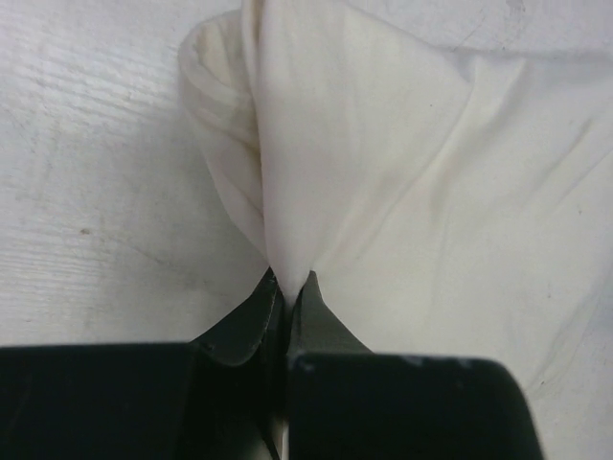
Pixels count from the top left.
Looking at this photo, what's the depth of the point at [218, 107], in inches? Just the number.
6.1
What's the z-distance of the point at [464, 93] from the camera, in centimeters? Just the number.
19.9
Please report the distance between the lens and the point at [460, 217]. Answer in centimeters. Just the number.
22.2
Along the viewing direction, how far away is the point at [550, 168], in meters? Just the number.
0.238
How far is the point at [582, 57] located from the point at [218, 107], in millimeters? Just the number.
233
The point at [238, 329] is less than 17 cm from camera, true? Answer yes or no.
yes
